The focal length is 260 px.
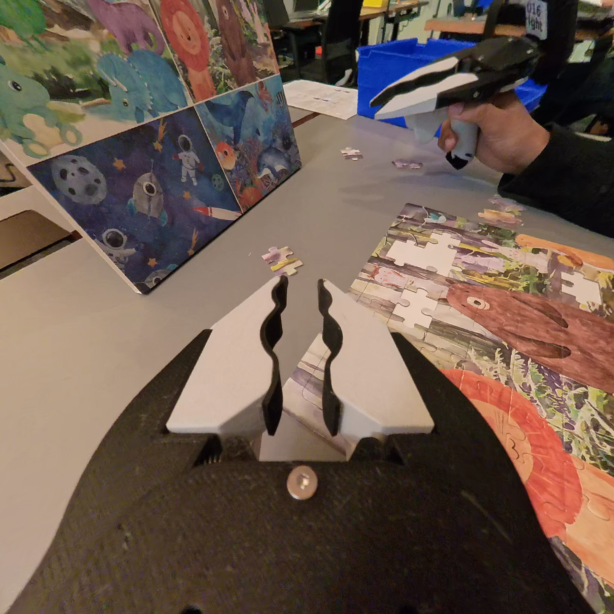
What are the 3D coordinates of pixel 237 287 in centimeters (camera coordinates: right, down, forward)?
(-6.6, -1.9, 24.5)

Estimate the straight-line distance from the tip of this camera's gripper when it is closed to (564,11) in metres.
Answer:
0.352

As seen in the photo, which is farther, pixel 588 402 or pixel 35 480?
pixel 588 402

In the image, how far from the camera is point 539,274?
0.252 meters

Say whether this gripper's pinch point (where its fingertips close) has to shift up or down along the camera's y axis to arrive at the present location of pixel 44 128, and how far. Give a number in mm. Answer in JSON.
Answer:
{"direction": "up", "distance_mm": 100}

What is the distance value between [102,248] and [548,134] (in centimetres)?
46.9

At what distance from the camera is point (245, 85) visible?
0.951 feet

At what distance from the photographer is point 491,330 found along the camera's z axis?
0.212 metres

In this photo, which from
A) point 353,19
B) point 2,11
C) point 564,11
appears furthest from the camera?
point 353,19

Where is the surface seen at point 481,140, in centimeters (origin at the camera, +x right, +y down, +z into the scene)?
(21.9, -20.9, 32.4)

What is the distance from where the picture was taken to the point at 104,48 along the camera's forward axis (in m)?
0.184

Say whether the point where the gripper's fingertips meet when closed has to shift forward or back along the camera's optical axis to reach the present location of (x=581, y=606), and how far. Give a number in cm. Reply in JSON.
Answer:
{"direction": "back", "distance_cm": 11.3}

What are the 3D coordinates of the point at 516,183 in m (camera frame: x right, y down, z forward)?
(0.260, -0.153, 0.319)

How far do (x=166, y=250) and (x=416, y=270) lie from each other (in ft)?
0.798

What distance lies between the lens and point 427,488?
49 millimetres

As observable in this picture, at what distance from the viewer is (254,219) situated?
1.030 feet

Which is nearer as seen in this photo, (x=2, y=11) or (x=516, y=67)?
(x=2, y=11)

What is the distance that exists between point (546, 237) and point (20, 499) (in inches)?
19.32

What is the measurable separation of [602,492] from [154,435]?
230 mm

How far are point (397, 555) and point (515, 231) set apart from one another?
0.364m

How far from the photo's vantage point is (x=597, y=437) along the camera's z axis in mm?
162

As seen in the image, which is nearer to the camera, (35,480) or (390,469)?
(390,469)

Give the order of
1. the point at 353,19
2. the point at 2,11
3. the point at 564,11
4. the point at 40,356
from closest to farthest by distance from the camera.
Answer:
the point at 2,11
the point at 40,356
the point at 564,11
the point at 353,19

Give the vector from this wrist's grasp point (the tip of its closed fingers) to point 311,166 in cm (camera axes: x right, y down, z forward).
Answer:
(0.8, -20.7, 25.3)

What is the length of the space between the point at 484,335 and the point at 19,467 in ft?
1.074

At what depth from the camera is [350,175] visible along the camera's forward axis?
38.5 cm

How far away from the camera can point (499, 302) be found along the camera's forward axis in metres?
0.231
